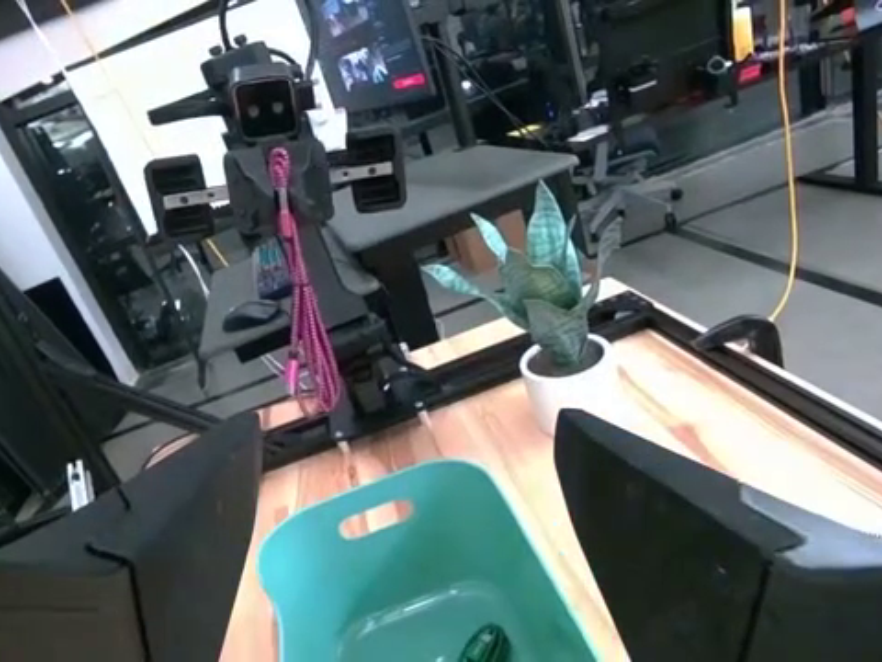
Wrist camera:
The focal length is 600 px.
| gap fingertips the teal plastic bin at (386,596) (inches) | 17.0 |
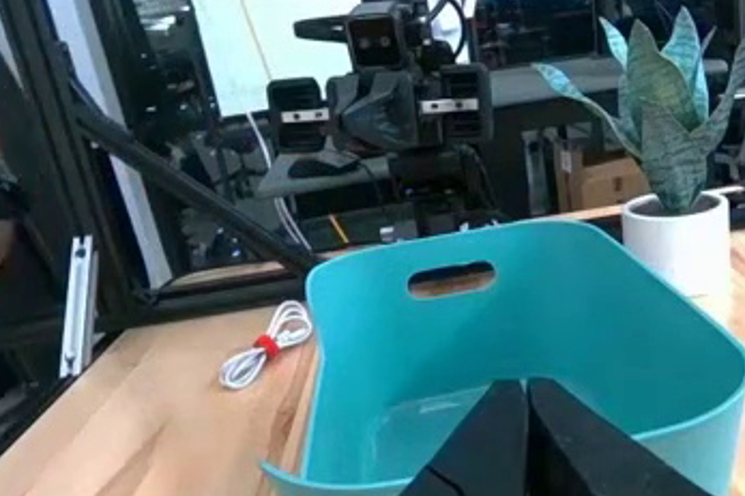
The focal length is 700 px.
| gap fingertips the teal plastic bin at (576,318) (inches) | 13.2 |
